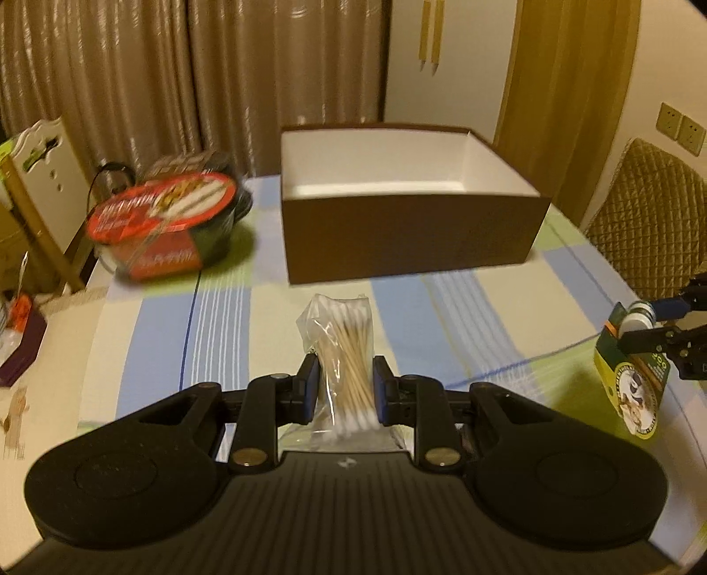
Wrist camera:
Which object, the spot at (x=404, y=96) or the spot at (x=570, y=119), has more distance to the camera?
The spot at (x=404, y=96) is the farther one.
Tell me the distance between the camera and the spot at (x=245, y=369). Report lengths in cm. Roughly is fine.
Maybe 31 centimeters.
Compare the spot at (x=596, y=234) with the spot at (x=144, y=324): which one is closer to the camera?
Pretty sure it's the spot at (x=144, y=324).
